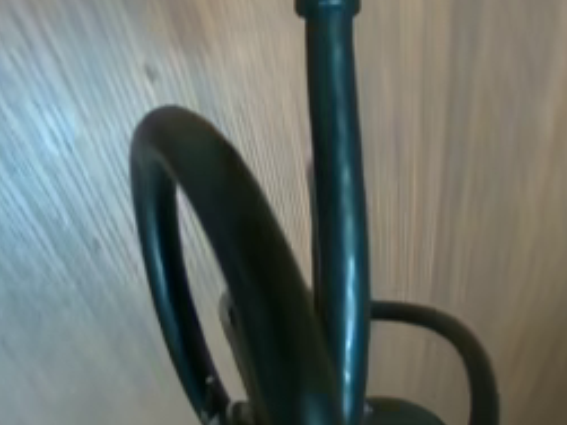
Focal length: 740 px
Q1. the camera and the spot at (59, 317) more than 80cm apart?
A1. No

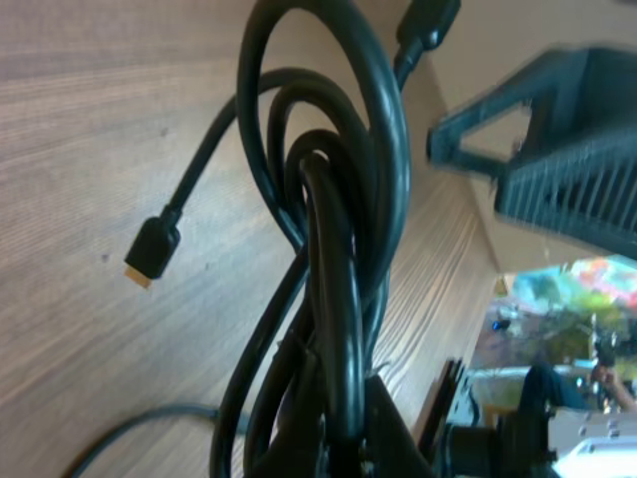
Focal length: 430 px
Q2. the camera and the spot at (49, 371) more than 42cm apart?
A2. No

